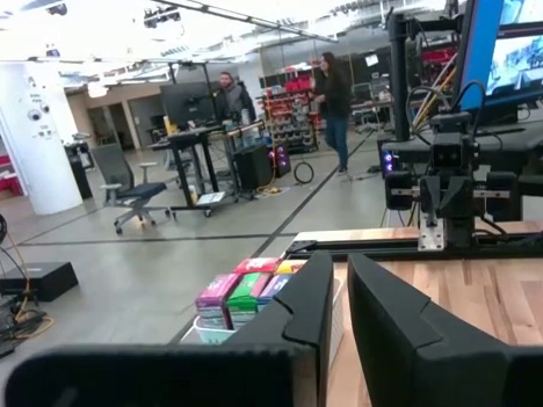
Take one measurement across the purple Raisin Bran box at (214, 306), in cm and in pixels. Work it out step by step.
Physical size ≈ 7.2 cm
Endpoints: (211, 327), (220, 274)
Size in the image = sqrt((220 - 211)^2 + (327 - 274)^2) = 54 px
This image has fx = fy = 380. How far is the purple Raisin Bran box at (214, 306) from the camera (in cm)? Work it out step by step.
Depth = focal length * physical size / size in the image = 380 * 7.2 / 54 = 50.7 cm
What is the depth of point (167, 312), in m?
2.08
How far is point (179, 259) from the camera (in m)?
2.69
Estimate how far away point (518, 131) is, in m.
0.93
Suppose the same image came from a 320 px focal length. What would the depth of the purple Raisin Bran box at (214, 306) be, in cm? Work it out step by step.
Depth = focal length * physical size / size in the image = 320 * 7.2 / 54 = 42.7 cm
